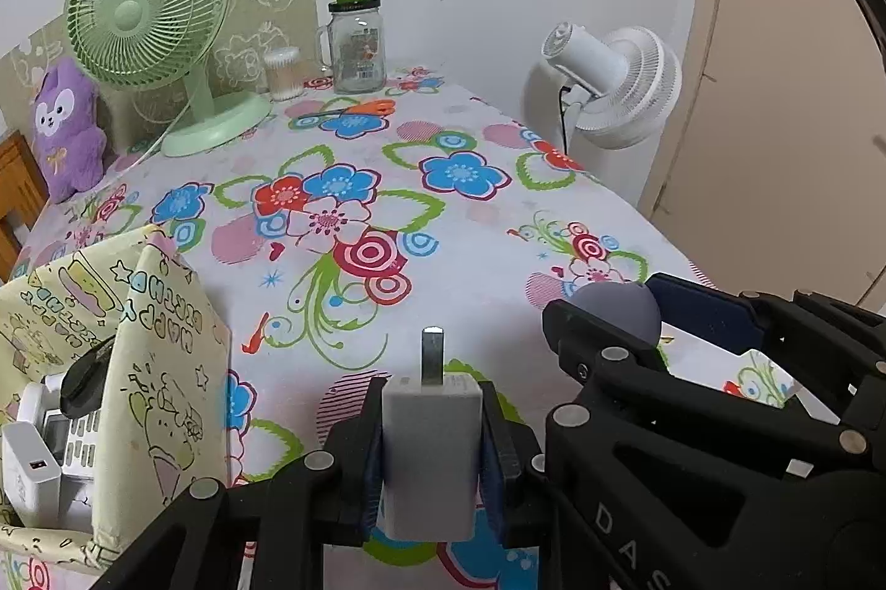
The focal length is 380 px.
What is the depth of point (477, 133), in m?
0.40
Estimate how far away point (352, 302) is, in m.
0.24
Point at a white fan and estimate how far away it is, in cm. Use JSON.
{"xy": [627, 74], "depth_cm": 57.0}
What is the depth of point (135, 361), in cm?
10.9
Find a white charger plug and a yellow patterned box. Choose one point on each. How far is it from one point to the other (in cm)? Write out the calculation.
White charger plug: at (431, 415), depth ≈ 8.8 cm
Yellow patterned box: at (163, 415), depth ≈ 11.7 cm
Offset in the image plane ≈ 10.6 cm
Depth offset = 11.7 − 8.8 = 2.9 cm
Straight-line distance = √(offset in the image plane² + depth offset²) = √(10.6² + 2.9²) = 11.0 cm
